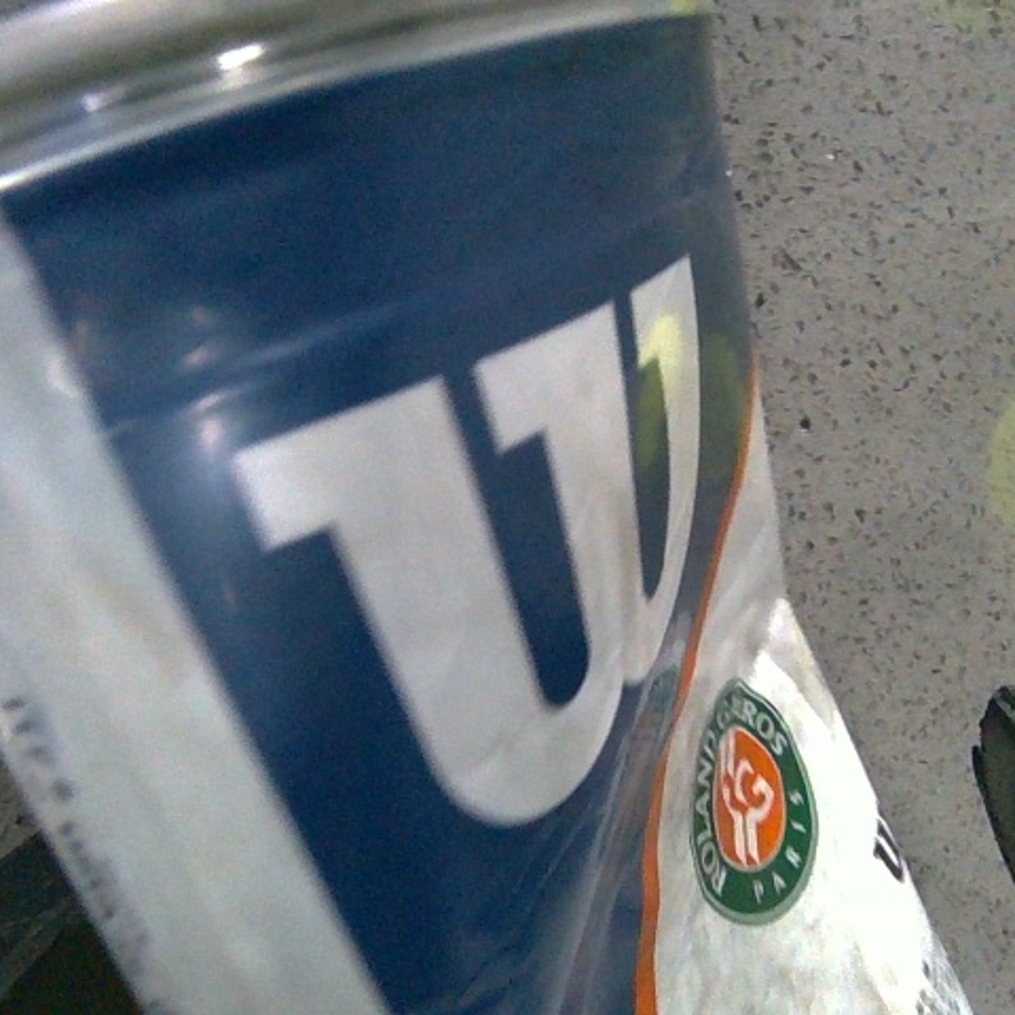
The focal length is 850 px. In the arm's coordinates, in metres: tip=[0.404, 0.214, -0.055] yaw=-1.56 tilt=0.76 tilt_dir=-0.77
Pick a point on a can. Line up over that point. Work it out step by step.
Can: at (322, 474)
Going straight down, the gripper lands at: (468, 659)
Error right in the picture ≈ -0.036 m
Error up in the picture ≈ 0.026 m
Picture right, in the arm's axes = (cos(yaw), sin(yaw)) = (cos(-1.56), sin(-1.56)) = (0.011, -1.000)
Picture up, in the arm's axes = (-sin(yaw), cos(yaw)) = (1.000, 0.011)
Move = error right · picture right + error up · picture up = -0.036 · (0.011, -1.000) + 0.026 · (1.000, 0.011) = (0.026, 0.036) m
New position = tip + move = (0.404, 0.214) + (0.026, 0.036) = (0.430, 0.250) m
Distance to move = √(0.026² + 0.036²) = 0.044 m
Lined up already (within 0.02 m)? 0.044 ≥ 0.02, so no
